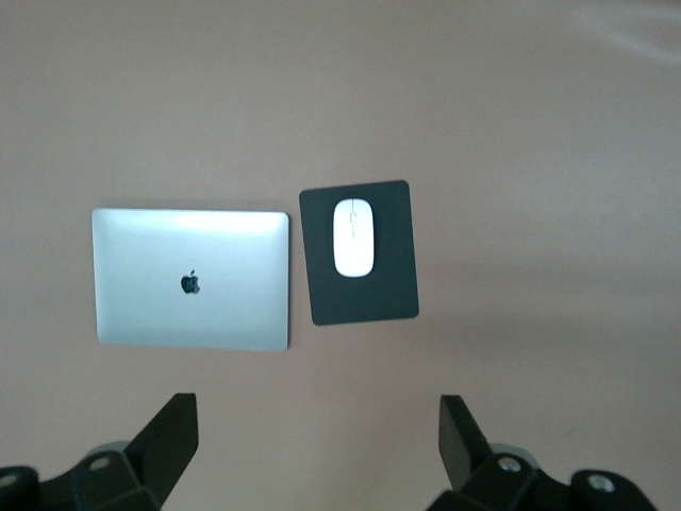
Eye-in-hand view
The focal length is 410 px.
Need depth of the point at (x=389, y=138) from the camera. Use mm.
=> Maybe 602 mm.
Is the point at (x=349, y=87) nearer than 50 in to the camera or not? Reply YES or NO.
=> YES.
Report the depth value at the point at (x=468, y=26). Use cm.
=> 58.3 cm.
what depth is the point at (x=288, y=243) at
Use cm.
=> 61.7 cm, roughly.
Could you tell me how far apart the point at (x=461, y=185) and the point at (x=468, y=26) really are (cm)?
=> Estimated: 22.5 cm.
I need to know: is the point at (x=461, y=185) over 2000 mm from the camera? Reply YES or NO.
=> NO.
